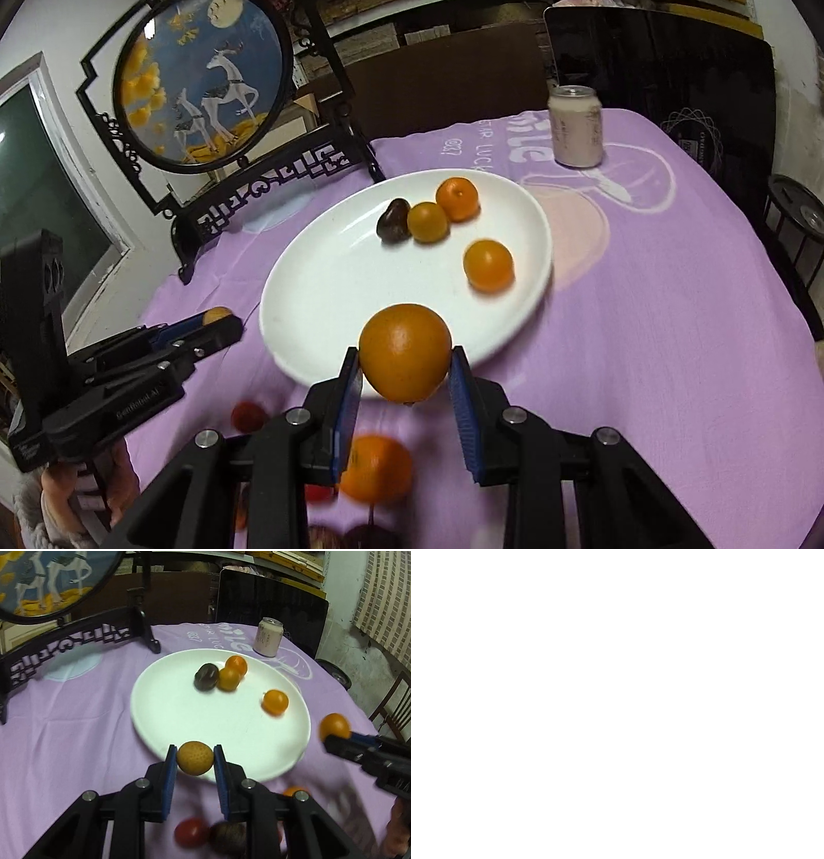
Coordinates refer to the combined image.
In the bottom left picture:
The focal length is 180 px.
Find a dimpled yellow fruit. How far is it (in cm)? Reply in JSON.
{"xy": [195, 758], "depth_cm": 11.0}
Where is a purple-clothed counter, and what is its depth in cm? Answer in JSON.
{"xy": [63, 723], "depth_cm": 21.7}
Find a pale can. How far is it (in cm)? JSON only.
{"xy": [268, 636], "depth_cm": 38.1}
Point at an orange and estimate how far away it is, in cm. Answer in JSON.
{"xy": [334, 726], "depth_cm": 12.6}
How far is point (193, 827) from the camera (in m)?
0.127
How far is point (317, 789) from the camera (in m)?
0.176
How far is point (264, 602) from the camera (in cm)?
92.5
